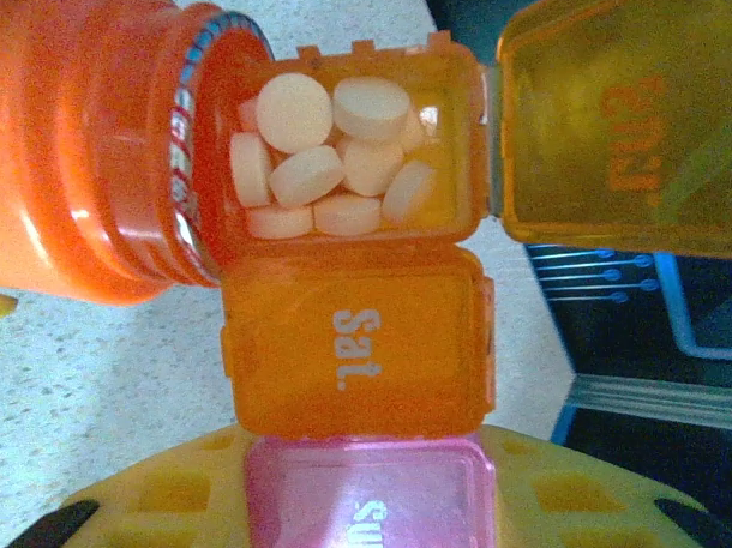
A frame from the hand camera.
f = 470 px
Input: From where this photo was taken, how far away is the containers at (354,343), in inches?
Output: Looks like 2.7 in.
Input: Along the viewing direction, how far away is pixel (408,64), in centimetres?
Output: About 6.7 cm from the camera.
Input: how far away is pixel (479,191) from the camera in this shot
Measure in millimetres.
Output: 70 mm.
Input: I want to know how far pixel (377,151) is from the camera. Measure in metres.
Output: The depth is 0.068 m.
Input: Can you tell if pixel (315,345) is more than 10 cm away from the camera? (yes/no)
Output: No.
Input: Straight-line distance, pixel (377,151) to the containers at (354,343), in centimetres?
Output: My estimate is 2.8 cm.
